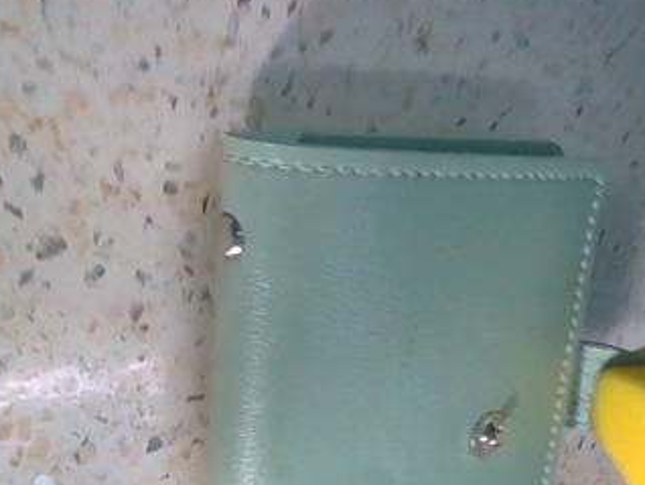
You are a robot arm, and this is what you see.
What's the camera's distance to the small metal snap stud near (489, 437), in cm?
~16 centimeters
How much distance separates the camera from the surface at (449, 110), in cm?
~16 centimeters
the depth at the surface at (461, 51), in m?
~0.16 meters
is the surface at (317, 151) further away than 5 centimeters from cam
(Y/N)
Y
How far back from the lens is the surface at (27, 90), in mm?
~108 millimeters
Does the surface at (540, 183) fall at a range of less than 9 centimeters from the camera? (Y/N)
N
